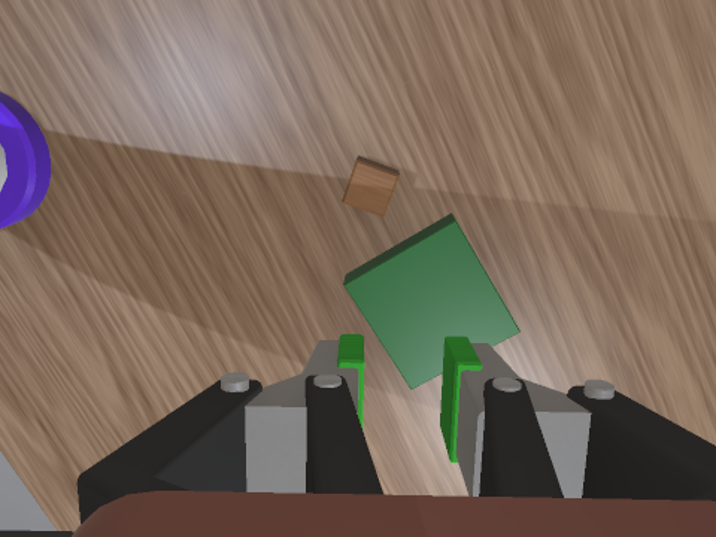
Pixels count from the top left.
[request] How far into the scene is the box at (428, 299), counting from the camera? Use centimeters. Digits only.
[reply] 37.1
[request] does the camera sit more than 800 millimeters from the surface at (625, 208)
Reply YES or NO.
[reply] NO
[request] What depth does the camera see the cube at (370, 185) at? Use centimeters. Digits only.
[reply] 35.0
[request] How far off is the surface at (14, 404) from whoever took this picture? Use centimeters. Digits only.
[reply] 43.0
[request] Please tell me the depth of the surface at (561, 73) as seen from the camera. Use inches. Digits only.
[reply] 14.0
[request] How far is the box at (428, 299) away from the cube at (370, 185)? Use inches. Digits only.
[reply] 3.1
